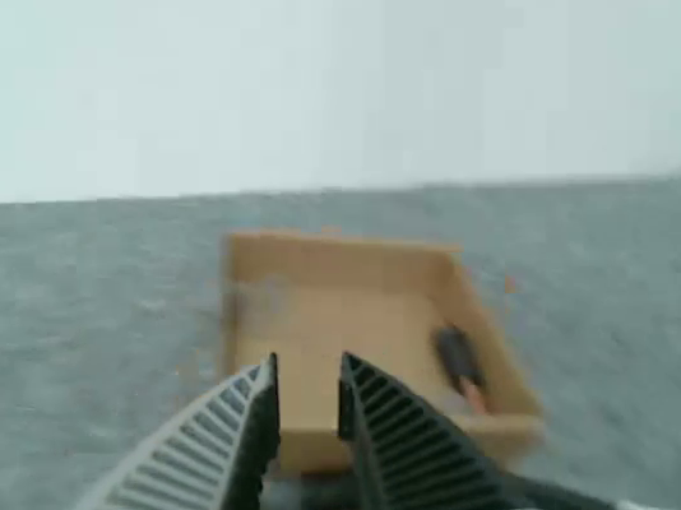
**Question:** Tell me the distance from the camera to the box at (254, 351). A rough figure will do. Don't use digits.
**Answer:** Three hundred fifty-nine millimetres.

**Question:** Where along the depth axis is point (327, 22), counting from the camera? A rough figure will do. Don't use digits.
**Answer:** Four hundred ninety-six millimetres.

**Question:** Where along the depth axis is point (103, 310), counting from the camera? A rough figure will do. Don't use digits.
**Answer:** Three hundred sixty-five millimetres.

